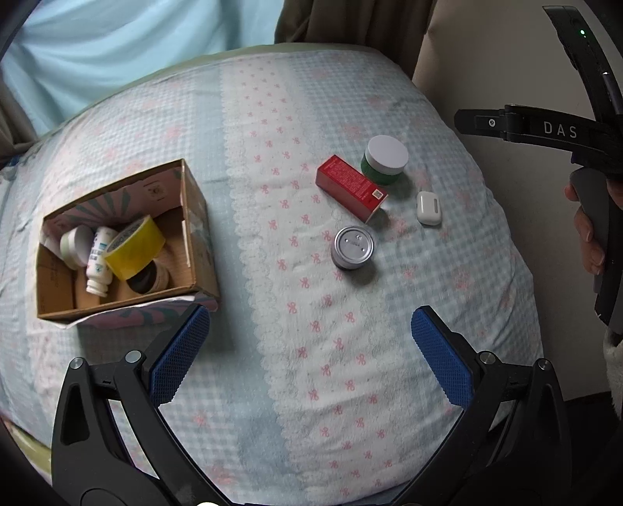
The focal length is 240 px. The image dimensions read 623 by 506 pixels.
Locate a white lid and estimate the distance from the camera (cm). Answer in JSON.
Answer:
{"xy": [386, 160], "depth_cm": 33.7}

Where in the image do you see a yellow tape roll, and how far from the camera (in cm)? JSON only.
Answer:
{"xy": [134, 247], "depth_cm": 23.6}

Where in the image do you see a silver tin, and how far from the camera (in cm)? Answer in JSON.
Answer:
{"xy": [352, 247], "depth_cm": 30.3}

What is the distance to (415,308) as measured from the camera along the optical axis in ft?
1.010

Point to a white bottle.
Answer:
[99, 261]

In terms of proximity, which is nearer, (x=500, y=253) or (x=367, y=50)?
(x=500, y=253)

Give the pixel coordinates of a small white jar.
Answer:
[76,245]

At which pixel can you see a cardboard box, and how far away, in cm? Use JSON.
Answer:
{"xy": [195, 234], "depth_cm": 24.8}

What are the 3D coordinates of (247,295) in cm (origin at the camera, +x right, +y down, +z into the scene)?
(-8.6, 7.7, 30.5)

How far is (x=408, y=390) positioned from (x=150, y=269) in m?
0.379

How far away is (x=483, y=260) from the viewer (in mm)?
340

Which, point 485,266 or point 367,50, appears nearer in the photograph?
point 485,266

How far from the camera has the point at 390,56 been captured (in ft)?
2.108

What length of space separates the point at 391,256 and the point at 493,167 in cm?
48.3

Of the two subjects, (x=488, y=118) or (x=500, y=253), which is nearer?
(x=488, y=118)

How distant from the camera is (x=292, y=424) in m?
0.238

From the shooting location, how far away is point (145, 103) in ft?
1.377

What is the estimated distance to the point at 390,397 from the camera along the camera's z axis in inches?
10.09

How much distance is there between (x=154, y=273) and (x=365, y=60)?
69.4cm

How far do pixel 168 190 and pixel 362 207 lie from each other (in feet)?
0.914

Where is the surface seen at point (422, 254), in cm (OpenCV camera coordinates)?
(16.9, 2.6, 34.0)

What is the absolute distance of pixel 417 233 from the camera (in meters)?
0.352

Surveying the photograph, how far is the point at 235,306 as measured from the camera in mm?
298
